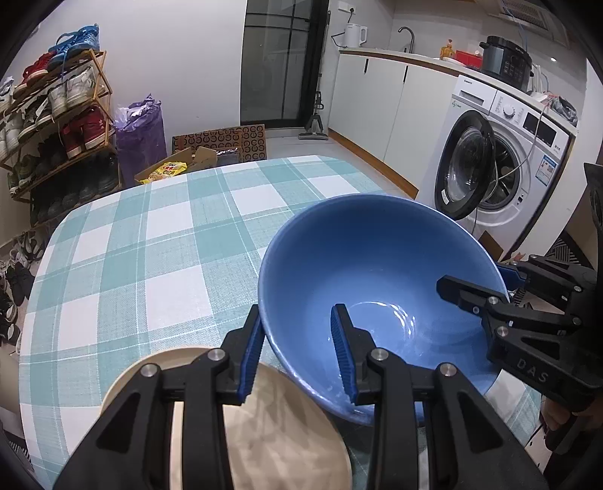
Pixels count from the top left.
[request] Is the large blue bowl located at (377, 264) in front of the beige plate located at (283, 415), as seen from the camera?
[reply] no
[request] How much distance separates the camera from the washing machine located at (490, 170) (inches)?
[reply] 19.8 inches
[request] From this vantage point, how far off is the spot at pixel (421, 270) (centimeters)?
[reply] 18.5 centimeters
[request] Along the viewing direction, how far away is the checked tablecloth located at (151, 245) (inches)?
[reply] 10.9 inches
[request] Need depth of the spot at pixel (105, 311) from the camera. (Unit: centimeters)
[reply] 19.5 centimeters
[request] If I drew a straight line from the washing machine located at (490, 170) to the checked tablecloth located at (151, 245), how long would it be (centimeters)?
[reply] 86.5 centimeters
